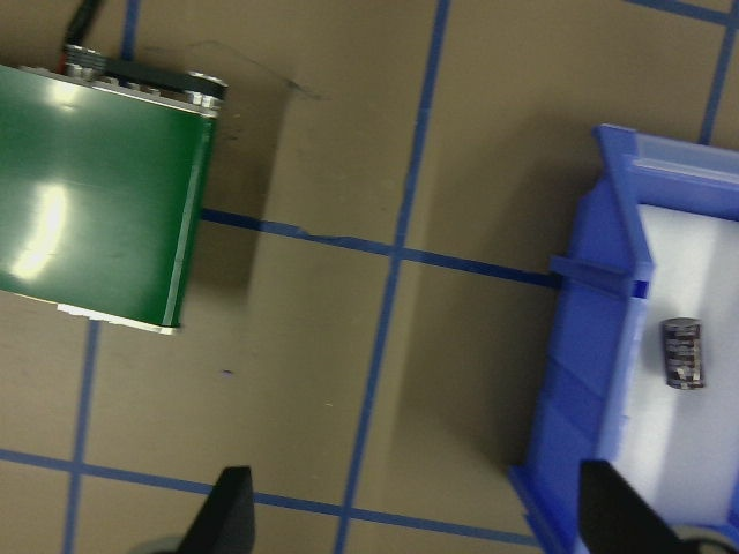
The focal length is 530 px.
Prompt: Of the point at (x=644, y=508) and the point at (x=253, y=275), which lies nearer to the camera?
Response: the point at (x=644, y=508)

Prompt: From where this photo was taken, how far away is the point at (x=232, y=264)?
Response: 0.446 metres

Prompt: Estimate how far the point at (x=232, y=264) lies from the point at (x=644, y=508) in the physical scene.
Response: 0.380 metres

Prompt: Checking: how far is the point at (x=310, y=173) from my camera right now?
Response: 0.439 metres

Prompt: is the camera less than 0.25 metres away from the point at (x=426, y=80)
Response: no

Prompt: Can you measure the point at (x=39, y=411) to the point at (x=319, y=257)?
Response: 0.276 metres

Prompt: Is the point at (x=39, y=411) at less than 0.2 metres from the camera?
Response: no

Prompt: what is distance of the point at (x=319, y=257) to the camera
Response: 0.449 metres

